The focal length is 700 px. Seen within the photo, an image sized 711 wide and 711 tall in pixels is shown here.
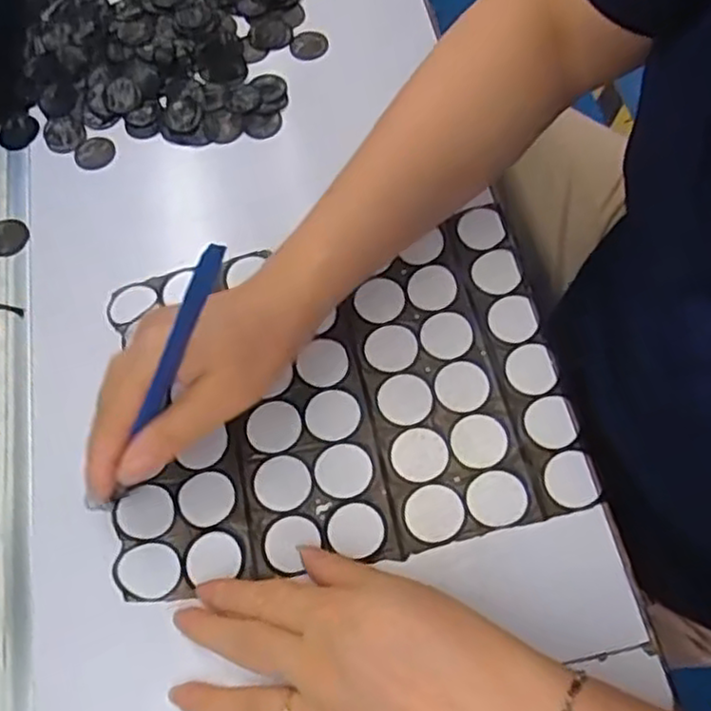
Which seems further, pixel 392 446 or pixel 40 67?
pixel 40 67

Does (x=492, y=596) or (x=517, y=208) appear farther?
(x=517, y=208)

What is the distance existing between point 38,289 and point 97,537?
0.17 metres

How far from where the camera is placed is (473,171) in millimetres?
379

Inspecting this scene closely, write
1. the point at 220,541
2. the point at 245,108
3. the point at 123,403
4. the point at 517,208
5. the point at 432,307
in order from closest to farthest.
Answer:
the point at 123,403, the point at 220,541, the point at 432,307, the point at 245,108, the point at 517,208

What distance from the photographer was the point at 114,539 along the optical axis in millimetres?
371

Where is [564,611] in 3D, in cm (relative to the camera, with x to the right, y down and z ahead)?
(10.3, 12.7, 34.7)

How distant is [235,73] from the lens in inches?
19.94

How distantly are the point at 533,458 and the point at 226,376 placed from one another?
0.559 ft

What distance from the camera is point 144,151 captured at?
18.92 inches

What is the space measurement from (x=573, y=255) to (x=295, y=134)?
0.24 metres

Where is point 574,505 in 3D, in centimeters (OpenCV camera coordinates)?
(11.5, 7.8, 36.6)

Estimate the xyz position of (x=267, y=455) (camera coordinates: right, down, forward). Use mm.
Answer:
(-49, 55, 387)

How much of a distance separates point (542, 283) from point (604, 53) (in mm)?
230

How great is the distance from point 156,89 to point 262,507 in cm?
31.0

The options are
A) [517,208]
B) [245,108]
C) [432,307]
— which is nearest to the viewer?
[432,307]

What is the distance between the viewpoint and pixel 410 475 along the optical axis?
1.241ft

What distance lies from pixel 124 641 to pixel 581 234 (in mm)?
441

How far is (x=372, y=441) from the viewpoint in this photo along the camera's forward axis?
387mm

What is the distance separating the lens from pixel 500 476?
37.5 centimetres

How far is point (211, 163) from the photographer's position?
481mm

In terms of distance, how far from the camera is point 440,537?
0.36 m

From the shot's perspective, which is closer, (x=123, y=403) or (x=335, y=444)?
(x=123, y=403)
